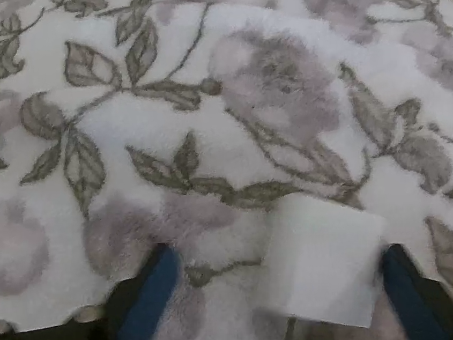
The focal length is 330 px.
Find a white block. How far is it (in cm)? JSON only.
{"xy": [324, 249], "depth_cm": 10.8}
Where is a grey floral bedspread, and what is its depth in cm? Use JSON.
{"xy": [85, 73], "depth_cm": 14.3}
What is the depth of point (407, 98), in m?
0.177
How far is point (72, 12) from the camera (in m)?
0.156
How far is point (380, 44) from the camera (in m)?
0.188
